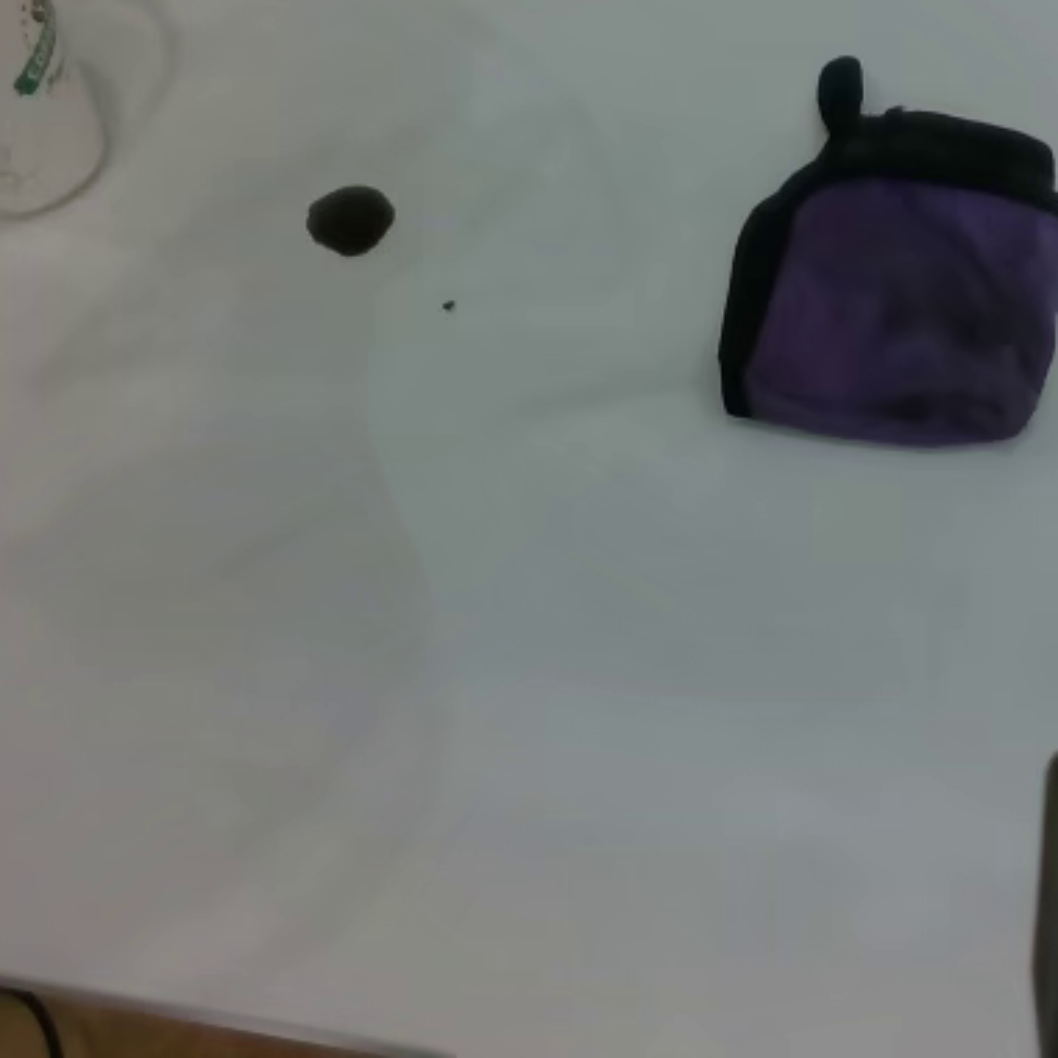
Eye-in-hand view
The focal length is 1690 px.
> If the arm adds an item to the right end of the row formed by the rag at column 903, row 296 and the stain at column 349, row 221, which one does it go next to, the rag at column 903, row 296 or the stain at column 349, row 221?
the rag
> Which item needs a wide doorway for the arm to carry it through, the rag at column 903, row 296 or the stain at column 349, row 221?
the rag
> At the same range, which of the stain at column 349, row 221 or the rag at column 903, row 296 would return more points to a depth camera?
the rag
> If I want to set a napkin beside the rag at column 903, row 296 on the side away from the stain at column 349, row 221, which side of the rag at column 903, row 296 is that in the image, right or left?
right
